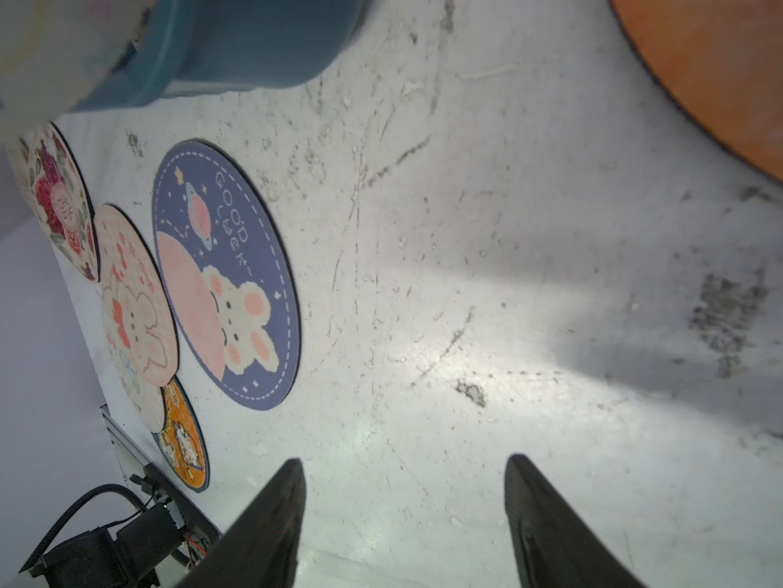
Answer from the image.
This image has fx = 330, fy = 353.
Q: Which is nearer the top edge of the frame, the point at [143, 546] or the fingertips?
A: The fingertips
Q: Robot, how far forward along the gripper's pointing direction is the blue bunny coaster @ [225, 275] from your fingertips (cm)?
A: About 14.4 cm
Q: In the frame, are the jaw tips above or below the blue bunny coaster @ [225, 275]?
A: Below
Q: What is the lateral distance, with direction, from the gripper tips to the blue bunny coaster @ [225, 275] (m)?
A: Left: 0.124 m
